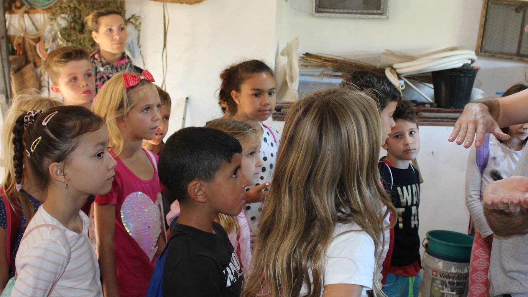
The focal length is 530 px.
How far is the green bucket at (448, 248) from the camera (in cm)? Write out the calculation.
Edges: (426, 239), (471, 247)
True size ~ 29.7 cm
Apparent size = sqrt((471 - 426)**2 + (247 - 239)**2) = 46 px
Depth = focal length * true size / apparent size = 530 * 29.7 / 46 = 342.2 cm
